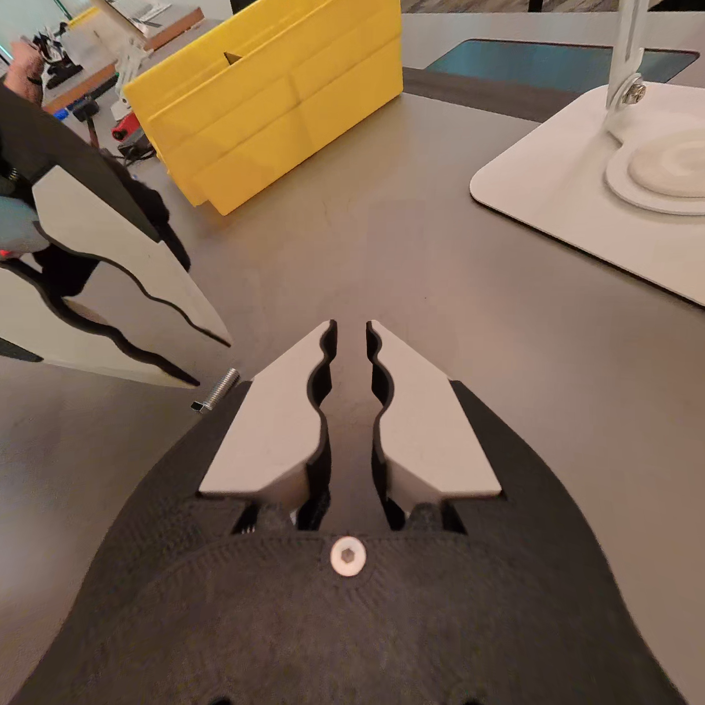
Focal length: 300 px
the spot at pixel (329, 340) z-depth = 12.2 centimetres
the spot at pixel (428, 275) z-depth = 21.3 centimetres
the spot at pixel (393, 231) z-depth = 24.7 centimetres
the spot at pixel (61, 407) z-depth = 26.4 centimetres
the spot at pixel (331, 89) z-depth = 31.1 centimetres
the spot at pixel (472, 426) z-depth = 7.9 centimetres
